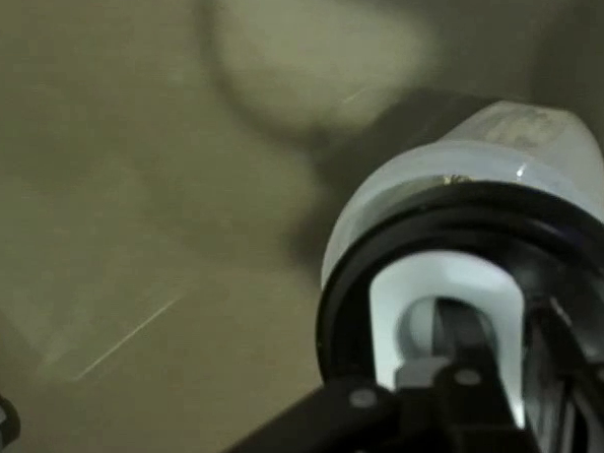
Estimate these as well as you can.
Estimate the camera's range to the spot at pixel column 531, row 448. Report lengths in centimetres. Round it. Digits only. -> 10
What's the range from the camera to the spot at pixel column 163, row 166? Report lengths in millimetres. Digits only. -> 412
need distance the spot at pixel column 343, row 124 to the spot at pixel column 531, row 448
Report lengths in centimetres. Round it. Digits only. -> 27
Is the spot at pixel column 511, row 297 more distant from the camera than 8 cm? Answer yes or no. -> Yes
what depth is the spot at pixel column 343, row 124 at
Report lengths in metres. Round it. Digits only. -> 0.36
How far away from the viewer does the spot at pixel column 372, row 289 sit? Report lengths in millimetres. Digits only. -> 188
